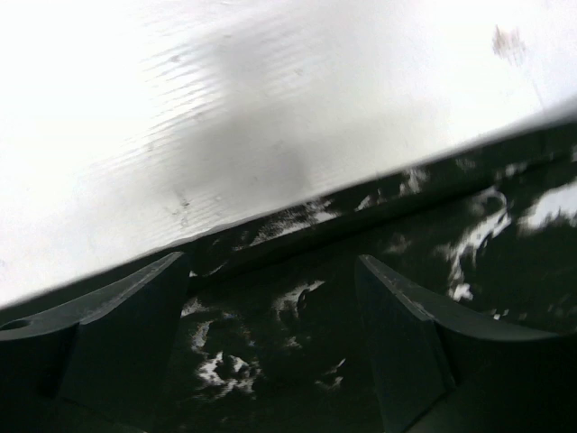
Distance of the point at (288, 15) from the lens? That's 16.6 cm.
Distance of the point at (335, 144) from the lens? That's 19.2 cm.
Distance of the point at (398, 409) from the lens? That's 9.6 cm.
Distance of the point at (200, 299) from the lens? That's 20.9 cm.
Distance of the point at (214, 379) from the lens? That's 22.8 cm.
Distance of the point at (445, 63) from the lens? That's 18.4 cm.
